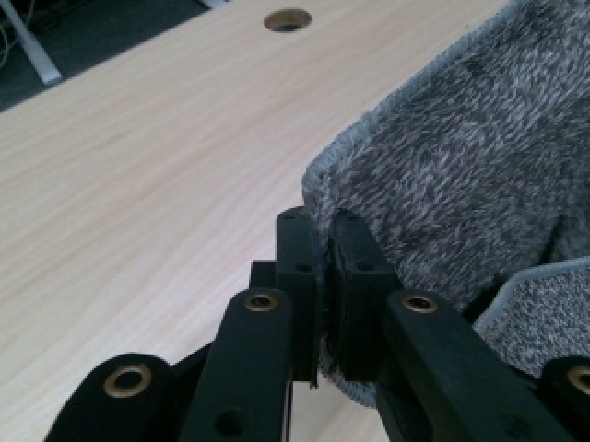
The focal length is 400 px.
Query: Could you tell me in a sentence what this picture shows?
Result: A black gripper is pinching the edge of a fuzzy grey cloth above a light wooden table.
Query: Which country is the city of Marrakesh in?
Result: Marrakesh is in Morocco.
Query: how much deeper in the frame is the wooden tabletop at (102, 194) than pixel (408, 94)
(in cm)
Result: 16.6 centimetres.
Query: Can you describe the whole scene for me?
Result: Two black gripper fingers reach in from the bottom of the view and hold a fluffy grey cloth with a stitched edge. Beneath them is a pale wood-grain tabletop with a round hole near its far side. In the top left corner, a dark floor, a light-coloured leg and some cables can be seen.
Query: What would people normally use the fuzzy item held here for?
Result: Wiping or drying things
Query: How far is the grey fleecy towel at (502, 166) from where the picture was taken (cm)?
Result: 16.5 centimetres.
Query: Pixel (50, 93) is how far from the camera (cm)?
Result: 36.7 centimetres.
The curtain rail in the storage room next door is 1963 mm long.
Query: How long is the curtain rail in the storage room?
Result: The curtain rail is 1963 mm long.
